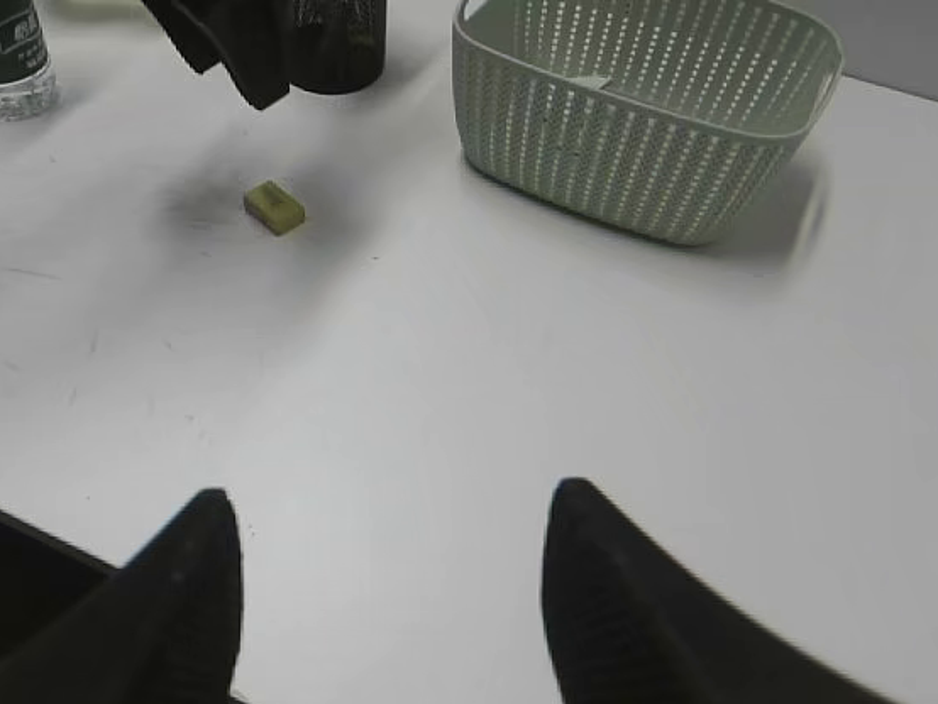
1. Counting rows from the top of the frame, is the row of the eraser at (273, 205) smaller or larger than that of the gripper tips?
Smaller
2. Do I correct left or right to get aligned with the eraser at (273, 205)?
Left
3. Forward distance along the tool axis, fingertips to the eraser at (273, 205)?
38.1 centimeters
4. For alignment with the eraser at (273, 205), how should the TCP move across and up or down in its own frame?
Left: 6.4 centimeters; down: 3.7 centimeters
